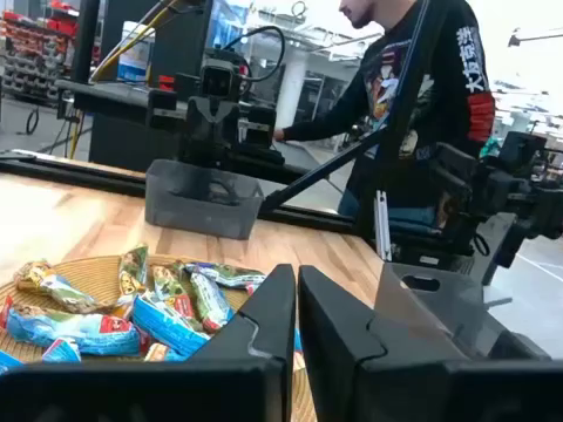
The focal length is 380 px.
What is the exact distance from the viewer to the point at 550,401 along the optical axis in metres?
0.037

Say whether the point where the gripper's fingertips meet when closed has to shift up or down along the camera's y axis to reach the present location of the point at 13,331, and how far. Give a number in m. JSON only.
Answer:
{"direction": "down", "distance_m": 0.100}

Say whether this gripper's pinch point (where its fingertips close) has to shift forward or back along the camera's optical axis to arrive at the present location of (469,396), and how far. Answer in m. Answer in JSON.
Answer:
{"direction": "back", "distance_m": 0.074}

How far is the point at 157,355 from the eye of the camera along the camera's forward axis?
35.4 centimetres

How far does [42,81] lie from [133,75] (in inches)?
110.98

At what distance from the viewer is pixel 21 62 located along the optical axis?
11.916ft

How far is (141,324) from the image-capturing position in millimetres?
402

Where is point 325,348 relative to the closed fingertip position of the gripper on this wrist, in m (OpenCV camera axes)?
(0.004, 0.007, -0.034)

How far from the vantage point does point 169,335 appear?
383 mm

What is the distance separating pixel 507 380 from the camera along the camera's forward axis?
36mm

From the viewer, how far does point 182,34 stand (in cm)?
157.2

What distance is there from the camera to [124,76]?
64.77 inches

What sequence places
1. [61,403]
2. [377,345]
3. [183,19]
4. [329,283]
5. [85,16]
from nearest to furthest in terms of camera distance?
[61,403], [377,345], [329,283], [85,16], [183,19]

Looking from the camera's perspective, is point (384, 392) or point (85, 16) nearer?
point (384, 392)

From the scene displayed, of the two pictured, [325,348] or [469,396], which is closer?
[469,396]

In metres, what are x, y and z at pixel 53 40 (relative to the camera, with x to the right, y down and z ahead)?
(-2.253, -1.686, 3.617)

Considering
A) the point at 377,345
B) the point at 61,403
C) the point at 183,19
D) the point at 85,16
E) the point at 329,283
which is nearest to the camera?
the point at 61,403

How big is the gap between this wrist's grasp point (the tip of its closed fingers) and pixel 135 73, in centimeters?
179.0

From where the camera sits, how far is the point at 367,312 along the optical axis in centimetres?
7.6

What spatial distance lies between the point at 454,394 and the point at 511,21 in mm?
4774

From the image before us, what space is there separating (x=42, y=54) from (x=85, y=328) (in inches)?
168.06

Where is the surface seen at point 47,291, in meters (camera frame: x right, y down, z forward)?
(-0.271, 0.093, 0.422)

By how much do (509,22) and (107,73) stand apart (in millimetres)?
3947

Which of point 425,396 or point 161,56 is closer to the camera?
point 425,396

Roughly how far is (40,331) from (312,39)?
13.253 ft

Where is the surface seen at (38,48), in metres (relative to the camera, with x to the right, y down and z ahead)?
(-2.411, -1.610, 3.618)

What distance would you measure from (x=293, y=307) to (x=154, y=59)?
69.75 inches
